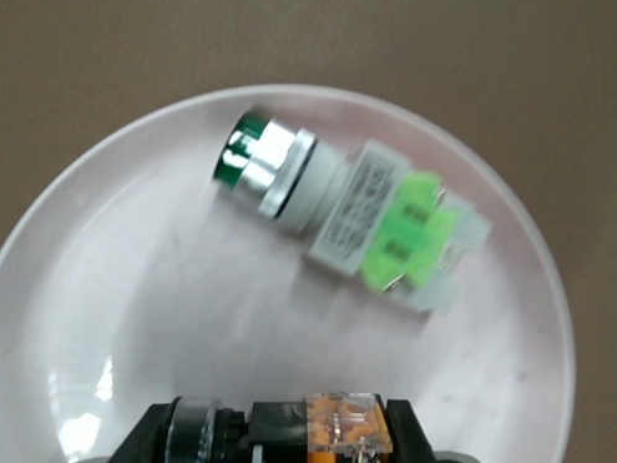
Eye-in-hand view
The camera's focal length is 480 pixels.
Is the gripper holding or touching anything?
There is a black and orange part between the dark shapes at the bottom edge, but it isn't clear whether the gripper is holding it.
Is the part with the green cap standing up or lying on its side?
Lying on its side
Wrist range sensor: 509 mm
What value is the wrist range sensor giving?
The wrist range sensor reads 509 mm.
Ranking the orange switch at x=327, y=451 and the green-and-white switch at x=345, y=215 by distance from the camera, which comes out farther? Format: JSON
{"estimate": "green-and-white switch"}
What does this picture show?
A shiny white plate on a brown surface has a green, silver and white switch-like part lying on it, with a black and orange part at the bottom edge.
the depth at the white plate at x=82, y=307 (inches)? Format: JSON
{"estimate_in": 6}
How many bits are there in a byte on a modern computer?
Eight bits
